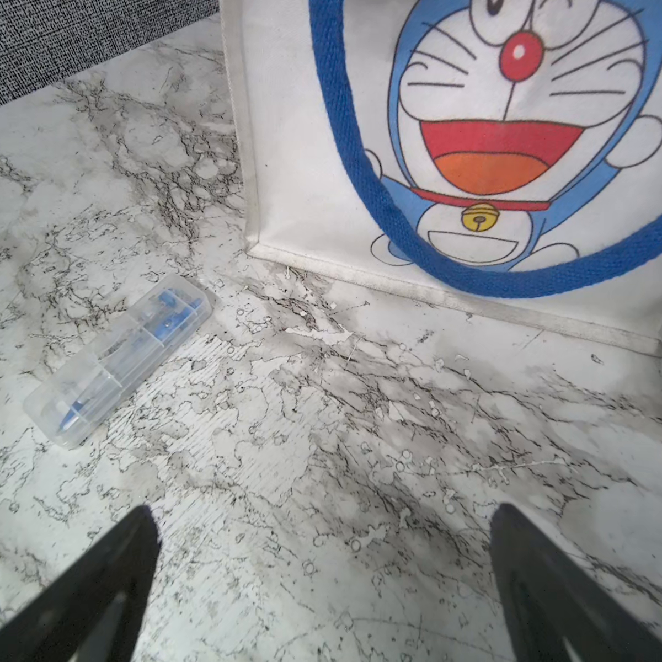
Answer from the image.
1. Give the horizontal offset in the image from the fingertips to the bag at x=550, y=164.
right: 11.2 cm
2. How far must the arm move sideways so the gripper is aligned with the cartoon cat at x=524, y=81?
right: 8.8 cm
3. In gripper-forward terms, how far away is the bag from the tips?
roughly 13.6 cm
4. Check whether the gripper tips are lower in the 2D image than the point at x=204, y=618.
no
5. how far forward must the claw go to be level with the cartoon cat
roughly 12.8 cm
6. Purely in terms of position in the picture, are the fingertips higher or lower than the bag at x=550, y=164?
lower
